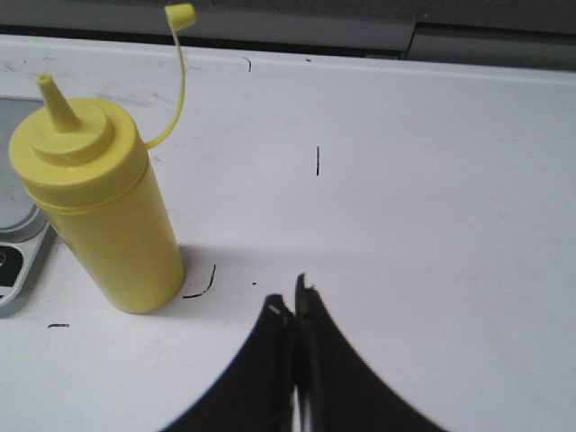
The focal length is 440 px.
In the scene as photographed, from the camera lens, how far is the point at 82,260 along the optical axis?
0.273 m

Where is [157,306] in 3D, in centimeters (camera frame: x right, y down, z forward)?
(-9.7, 7.6, 33.7)

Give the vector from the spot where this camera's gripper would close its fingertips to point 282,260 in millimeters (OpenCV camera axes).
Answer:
(-6, 14, 253)

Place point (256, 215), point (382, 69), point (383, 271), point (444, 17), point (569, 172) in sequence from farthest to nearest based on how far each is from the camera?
1. point (382, 69)
2. point (444, 17)
3. point (569, 172)
4. point (256, 215)
5. point (383, 271)

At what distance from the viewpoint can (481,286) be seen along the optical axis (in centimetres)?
36.2

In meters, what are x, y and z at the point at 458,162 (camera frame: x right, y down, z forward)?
(0.171, -0.043, 0.439)

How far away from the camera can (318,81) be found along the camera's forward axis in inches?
19.69

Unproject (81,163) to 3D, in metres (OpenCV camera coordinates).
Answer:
(-0.097, -0.020, 0.212)

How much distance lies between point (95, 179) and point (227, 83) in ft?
1.011

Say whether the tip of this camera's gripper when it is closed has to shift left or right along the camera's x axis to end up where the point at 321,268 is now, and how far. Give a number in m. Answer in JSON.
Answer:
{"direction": "right", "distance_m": 0.027}

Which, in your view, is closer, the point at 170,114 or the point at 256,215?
the point at 256,215

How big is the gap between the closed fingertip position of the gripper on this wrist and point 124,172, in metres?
0.142

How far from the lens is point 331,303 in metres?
0.349

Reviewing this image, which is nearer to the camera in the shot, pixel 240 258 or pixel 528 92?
pixel 240 258

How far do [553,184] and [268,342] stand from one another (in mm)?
431

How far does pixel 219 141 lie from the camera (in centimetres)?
44.3

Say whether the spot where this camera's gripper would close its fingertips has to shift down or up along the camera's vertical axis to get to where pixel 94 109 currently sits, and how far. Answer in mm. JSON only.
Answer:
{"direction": "up", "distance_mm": 80}

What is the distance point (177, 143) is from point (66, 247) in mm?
140

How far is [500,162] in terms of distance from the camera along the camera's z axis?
0.441 meters

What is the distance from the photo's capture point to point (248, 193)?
1.340ft

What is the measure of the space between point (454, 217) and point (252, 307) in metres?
0.198

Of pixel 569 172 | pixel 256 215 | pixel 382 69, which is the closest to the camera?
pixel 256 215

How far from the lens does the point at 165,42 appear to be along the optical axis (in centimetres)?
52.9

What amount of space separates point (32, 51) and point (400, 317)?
0.485 m

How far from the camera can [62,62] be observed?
49.8 cm

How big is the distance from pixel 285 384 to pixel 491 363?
30.6cm

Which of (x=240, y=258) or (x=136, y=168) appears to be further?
(x=240, y=258)
